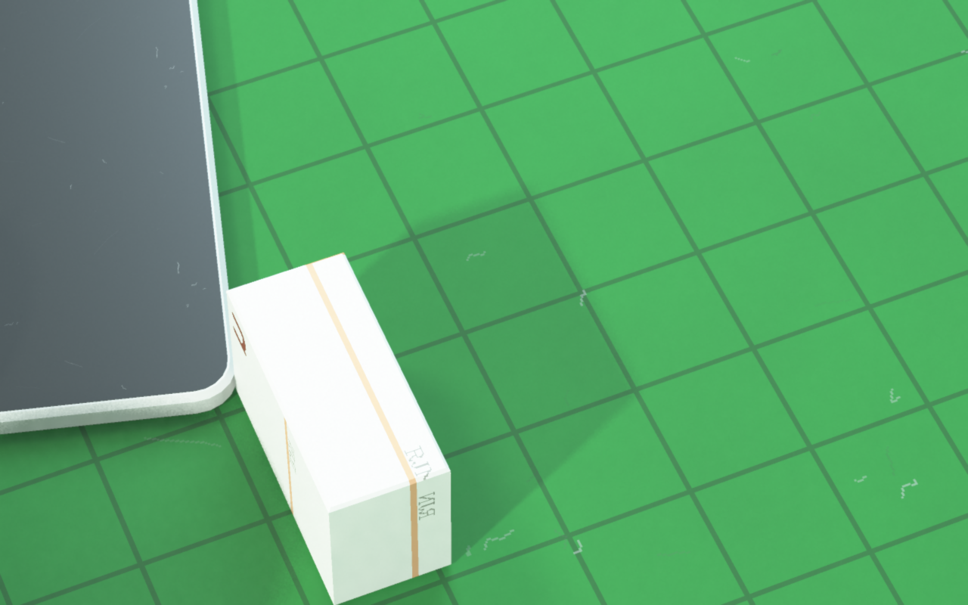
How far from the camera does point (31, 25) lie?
907 mm

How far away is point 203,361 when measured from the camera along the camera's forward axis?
845 millimetres

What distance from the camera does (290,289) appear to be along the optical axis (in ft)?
2.677

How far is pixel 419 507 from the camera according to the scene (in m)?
0.794

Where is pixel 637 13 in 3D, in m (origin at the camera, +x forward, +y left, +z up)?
(0.921, -0.041, 0.076)

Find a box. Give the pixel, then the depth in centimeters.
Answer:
(340,428), 79.3 centimeters

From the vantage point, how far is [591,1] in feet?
3.030

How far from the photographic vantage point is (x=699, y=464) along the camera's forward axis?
0.837m

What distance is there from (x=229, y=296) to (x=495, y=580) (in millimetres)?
91

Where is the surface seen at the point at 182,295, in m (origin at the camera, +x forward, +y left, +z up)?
(0.856, 0.074, 0.002)

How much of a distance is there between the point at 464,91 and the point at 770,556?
159 mm

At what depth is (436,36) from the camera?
916 mm

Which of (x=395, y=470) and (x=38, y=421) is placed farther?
(x=38, y=421)

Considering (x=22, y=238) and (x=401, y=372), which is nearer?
(x=401, y=372)

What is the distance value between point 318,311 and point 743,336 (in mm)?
113

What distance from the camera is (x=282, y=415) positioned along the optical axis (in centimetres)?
79.8

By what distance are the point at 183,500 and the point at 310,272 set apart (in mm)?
64
